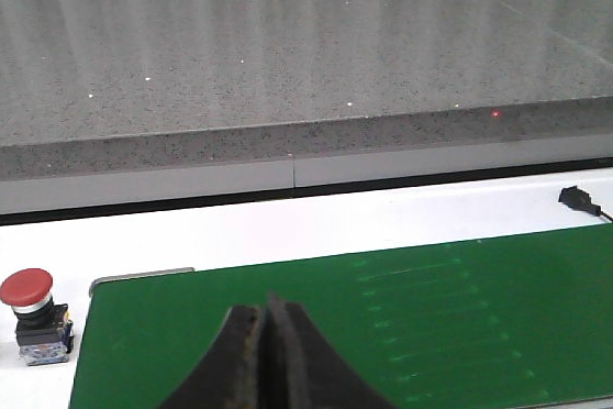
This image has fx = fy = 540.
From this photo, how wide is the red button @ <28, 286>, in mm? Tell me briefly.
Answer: For the red button @ <28, 286>, the width is 38 millimetres.
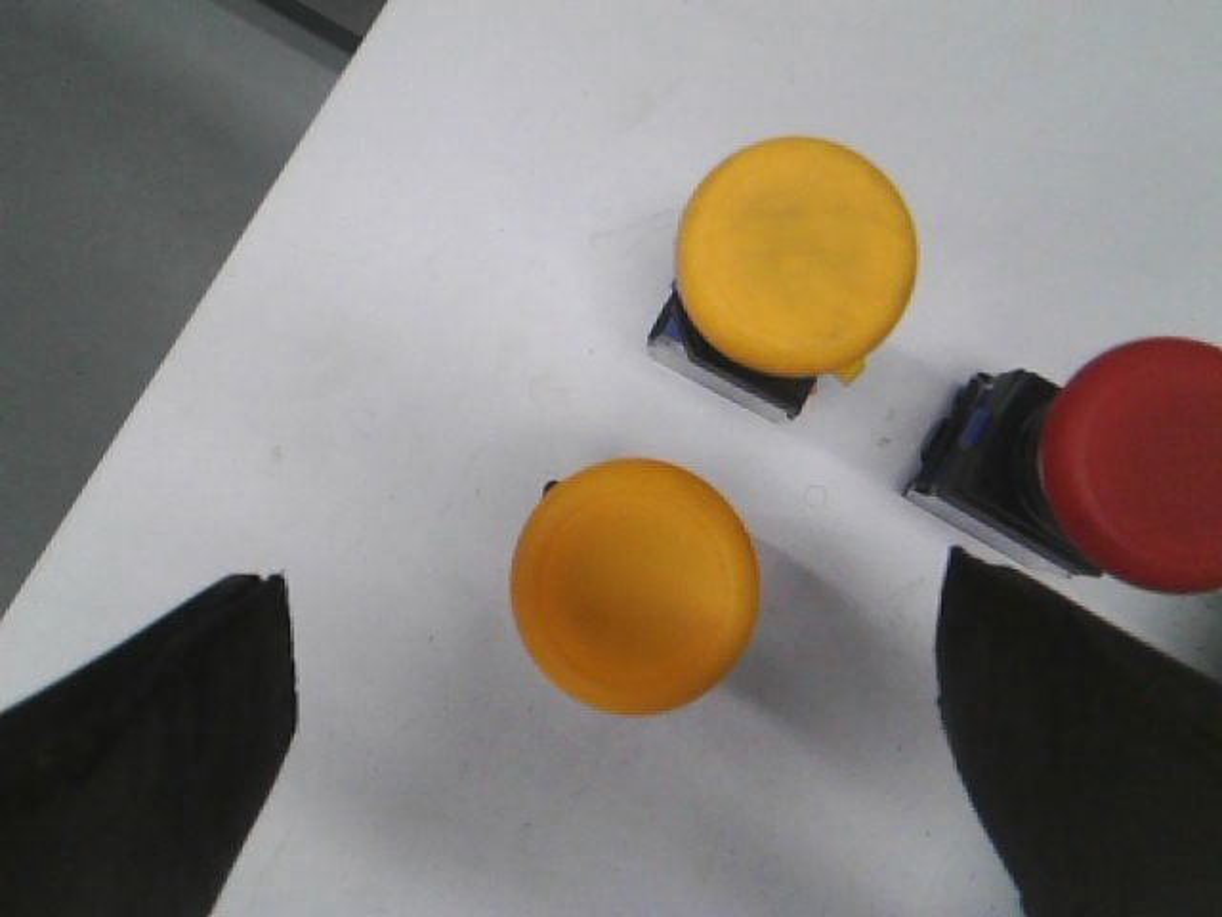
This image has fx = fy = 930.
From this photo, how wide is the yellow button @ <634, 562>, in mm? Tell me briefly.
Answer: For the yellow button @ <634, 562>, the width is 38 millimetres.
